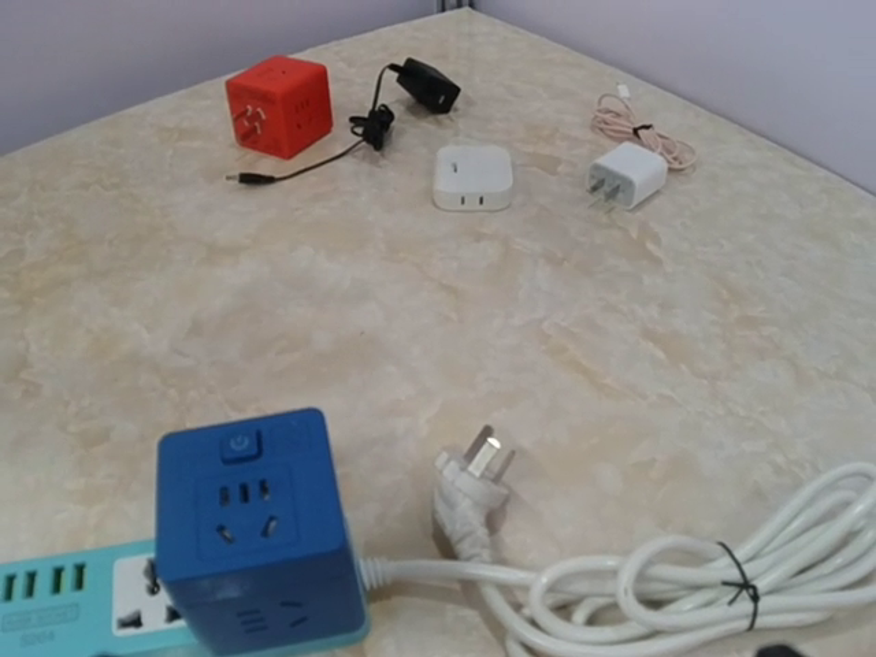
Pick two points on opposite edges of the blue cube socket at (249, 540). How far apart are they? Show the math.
True span ≈ 5.8 cm
Opposite edges: (157, 557), (346, 524)
Span in the image = √((346 - 157)² + (557 - 524)²) = 192 px
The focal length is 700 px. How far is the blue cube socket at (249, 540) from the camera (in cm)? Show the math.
Depth = focal length × true span / span in the image = 700 × 5.8 / 192 = 21.1 cm
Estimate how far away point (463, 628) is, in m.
0.270
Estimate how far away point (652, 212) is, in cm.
47.9
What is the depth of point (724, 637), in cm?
26.1
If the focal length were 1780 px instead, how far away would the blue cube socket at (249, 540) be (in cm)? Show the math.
Depth = focal length × true span / span in the image = 1780 × 5.8 / 192 = 53.8 cm
